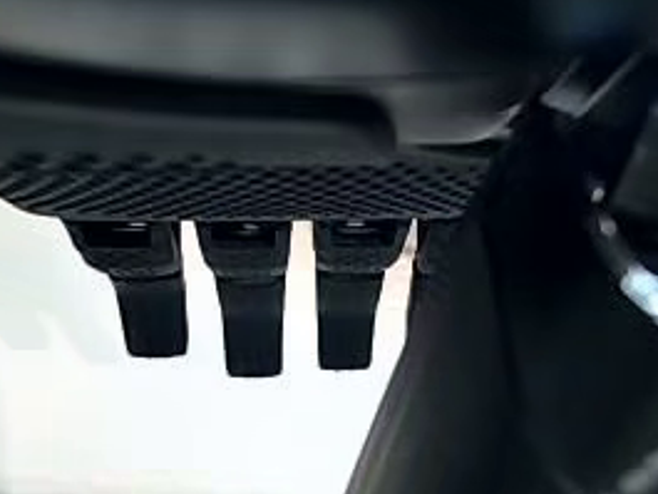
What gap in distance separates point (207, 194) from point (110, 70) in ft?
0.08

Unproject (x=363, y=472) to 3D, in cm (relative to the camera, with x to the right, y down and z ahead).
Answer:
(0.4, 2.4, 7.7)

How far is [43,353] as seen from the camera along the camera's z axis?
0.25m

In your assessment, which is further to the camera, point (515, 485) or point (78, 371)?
point (78, 371)

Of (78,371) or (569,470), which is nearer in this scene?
(569,470)

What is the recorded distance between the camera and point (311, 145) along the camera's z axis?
0.221 ft

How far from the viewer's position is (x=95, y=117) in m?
0.06

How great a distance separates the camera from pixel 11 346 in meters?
0.25

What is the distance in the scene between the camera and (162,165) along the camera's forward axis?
0.235ft

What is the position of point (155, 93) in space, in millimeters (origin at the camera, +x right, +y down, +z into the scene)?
(-14, -12, 60)

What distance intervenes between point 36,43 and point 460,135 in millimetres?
35

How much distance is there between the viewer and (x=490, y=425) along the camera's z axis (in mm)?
60

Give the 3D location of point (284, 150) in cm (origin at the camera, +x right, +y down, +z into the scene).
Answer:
(-0.4, -0.9, 6.8)

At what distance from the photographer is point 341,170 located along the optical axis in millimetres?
75

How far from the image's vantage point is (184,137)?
6.5 cm

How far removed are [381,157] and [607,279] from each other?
25mm

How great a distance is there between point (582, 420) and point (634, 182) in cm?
1.9

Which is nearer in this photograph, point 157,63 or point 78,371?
point 157,63

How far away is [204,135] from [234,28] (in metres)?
0.01

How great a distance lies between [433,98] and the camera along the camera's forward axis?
0.06m
